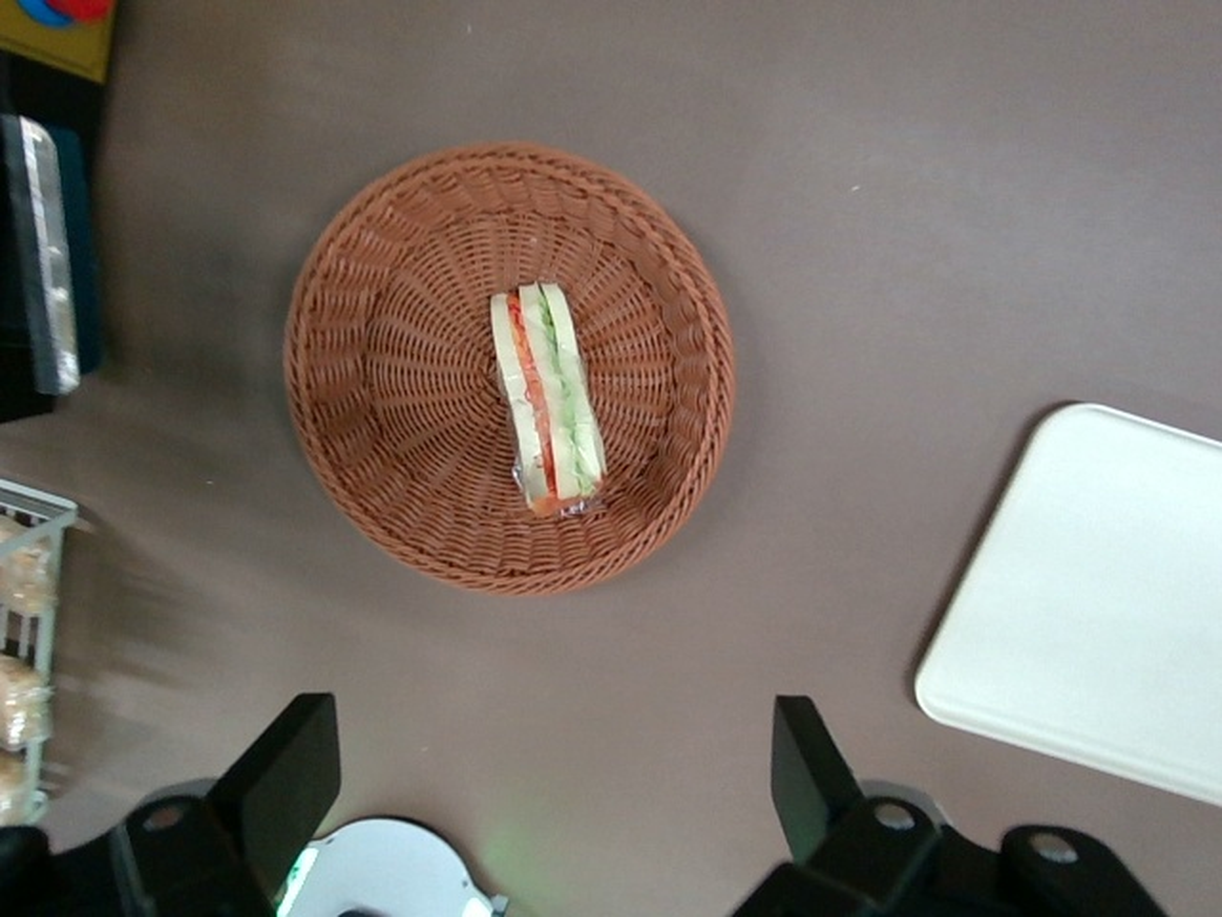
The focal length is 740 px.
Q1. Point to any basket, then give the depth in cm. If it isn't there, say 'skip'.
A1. (394, 480), 53 cm

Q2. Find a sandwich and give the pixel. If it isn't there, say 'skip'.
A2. (547, 396)

